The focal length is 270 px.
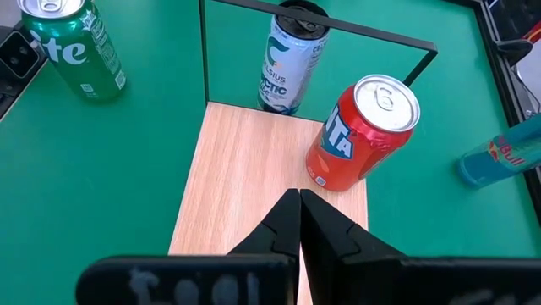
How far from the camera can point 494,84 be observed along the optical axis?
0.506 meters

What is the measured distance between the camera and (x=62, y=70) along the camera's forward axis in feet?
0.961

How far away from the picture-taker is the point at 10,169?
0.291 meters

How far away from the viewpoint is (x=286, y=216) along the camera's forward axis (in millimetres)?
80

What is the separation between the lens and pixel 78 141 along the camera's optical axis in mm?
318

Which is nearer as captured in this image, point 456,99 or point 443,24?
point 456,99

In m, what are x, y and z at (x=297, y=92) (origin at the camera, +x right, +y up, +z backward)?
(0.026, 0.069, -0.308)

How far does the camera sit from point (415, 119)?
20.7cm

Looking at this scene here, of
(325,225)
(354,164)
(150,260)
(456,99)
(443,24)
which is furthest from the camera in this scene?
(443,24)

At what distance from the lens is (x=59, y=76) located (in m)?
0.354

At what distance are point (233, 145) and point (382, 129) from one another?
0.162 meters

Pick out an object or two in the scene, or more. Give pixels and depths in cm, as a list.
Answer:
- upright red can (359, 135): 20.8 cm
- shelf (245, 177): 29.1 cm

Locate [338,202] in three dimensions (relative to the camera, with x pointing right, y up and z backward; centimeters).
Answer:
(6.9, -5.1, -29.5)

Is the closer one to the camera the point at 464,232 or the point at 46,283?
the point at 46,283

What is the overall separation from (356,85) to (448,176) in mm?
268

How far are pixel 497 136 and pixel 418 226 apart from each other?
6.00 inches

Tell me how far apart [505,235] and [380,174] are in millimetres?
180

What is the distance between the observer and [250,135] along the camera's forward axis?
1.030 feet
